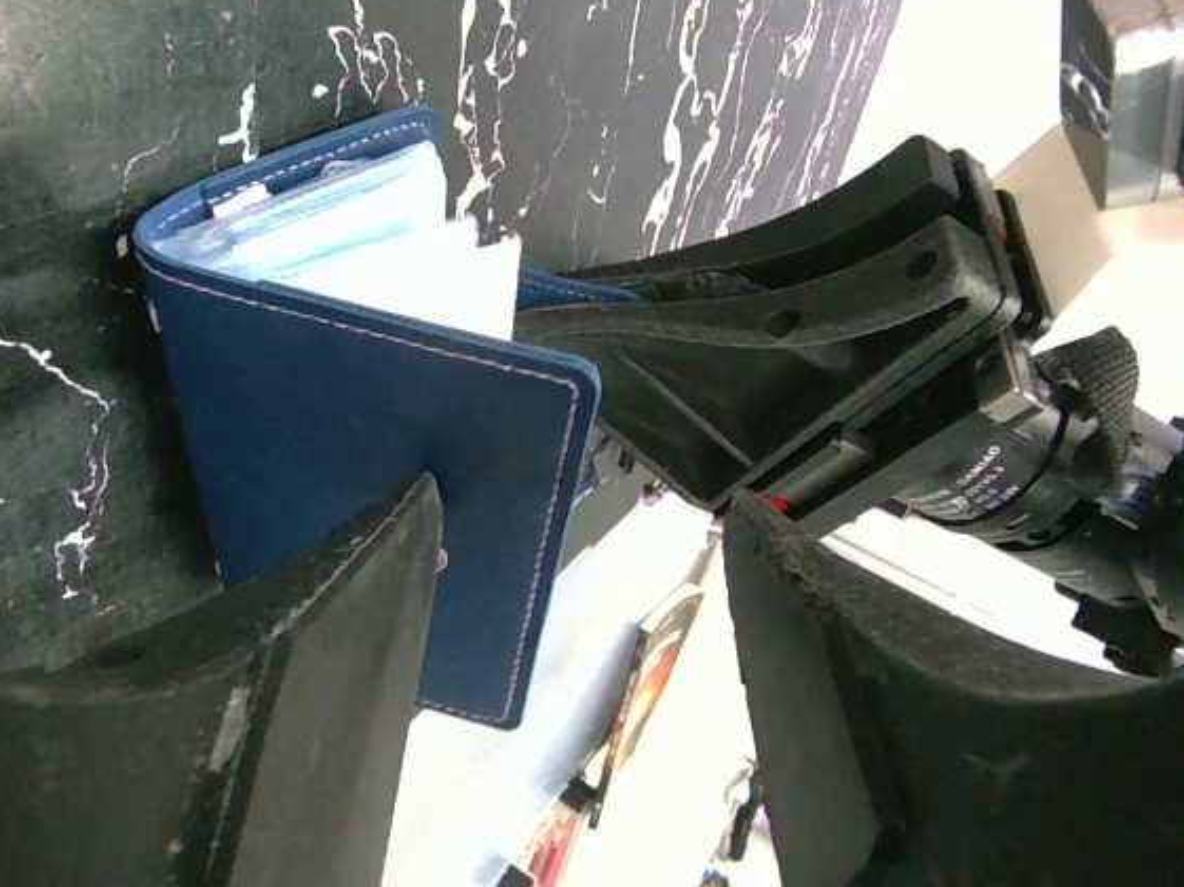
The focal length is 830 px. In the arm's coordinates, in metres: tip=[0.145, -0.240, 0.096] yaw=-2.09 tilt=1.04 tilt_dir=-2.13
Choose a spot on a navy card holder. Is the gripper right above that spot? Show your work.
Navy card holder: at (317, 402)
Spot straight below the gripper: (246, 319)
Error right in the image ≈ -0.017 m, ignoring height (the point only appears right of the landing spot because of the viewpoint)
Error up in the image ≈ 0.017 m, ignoring height (the point only appears below the landing spot because of the viewpoint)
Image right, in the arm's axes = (cos(yaw), sin(yaw)) = (cos(-2.09), sin(-2.09)) = (-0.496, -0.868)
Image up, in the arm's axes = (-sin(yaw), cos(yaw)) = (0.868, -0.496)
Move = error right × image right + error up × image up = -0.017 × (-0.496, -0.868) + 0.017 × (0.868, -0.496) = (0.023, 0.006) m
Goal = tip + move = (0.145, -0.240) + (0.023, 0.006) = (0.168, -0.234) m
Distance to move = √(0.023² + 0.006²) = 0.024 m
Lined up (within 0.02 m)? 0.024 ≥ 0.02, so no
